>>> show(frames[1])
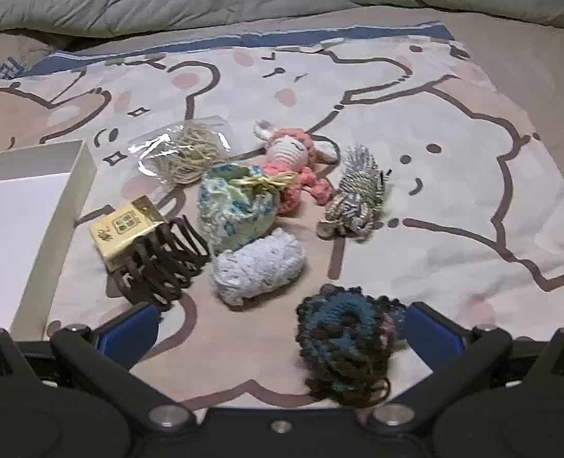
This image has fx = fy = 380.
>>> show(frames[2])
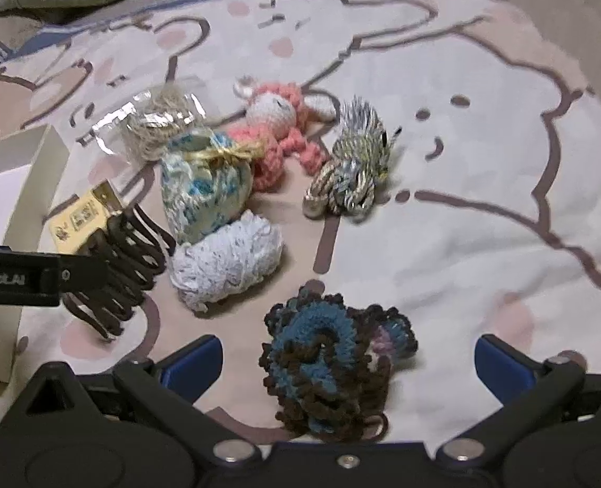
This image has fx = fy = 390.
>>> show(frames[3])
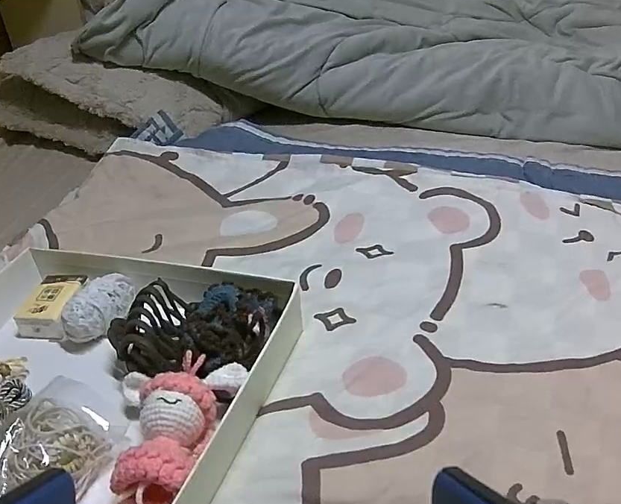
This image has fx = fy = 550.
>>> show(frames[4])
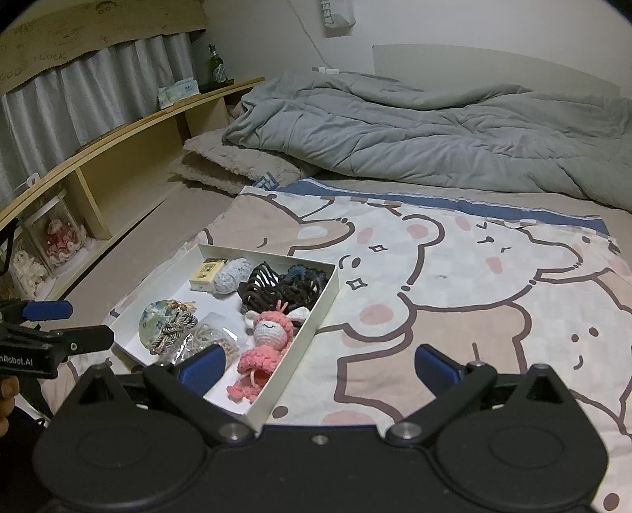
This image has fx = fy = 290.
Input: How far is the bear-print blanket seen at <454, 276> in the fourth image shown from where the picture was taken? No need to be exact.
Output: approx. 455 millimetres
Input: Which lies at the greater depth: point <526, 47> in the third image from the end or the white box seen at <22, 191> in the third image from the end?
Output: point <526, 47> in the third image from the end
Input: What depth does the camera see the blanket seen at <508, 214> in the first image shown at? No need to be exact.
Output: approx. 367 millimetres
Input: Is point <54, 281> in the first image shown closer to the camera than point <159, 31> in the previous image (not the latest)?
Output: yes
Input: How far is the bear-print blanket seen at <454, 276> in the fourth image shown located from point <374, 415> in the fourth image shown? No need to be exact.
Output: approx. 270 millimetres
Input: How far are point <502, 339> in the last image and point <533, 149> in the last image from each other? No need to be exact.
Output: approx. 608 millimetres
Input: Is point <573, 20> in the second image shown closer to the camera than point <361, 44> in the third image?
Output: yes
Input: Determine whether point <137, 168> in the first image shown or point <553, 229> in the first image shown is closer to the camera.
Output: point <553, 229> in the first image shown
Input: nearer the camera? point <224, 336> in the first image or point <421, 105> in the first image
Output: point <224, 336> in the first image
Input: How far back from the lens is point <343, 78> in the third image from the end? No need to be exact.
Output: approx. 381 millimetres
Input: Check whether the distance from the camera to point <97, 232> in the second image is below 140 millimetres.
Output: no
